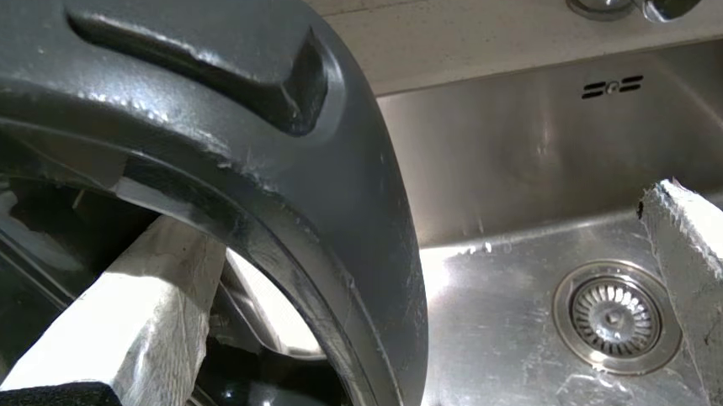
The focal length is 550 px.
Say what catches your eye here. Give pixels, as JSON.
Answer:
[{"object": "electric kettle", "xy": [127, 88]}]

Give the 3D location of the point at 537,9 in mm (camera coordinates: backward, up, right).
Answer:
(-429, 150, 137)

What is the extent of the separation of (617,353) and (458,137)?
0.248 metres

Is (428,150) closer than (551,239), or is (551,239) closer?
(428,150)

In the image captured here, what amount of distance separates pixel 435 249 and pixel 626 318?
193 mm

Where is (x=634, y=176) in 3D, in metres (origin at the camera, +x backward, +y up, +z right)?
(-0.523, 0.025, 0.265)

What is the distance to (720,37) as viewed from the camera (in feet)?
1.353

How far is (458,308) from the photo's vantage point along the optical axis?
0.520 meters

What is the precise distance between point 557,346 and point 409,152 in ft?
0.746

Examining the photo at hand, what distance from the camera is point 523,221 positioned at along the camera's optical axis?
547mm

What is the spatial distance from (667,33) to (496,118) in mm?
143

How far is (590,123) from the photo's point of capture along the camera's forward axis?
46.0cm

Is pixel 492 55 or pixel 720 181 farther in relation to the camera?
pixel 720 181

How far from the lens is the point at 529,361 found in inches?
19.11

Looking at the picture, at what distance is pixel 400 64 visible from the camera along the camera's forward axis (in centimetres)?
41.8

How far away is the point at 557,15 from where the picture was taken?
42.6cm

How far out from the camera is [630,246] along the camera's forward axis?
1.779 ft
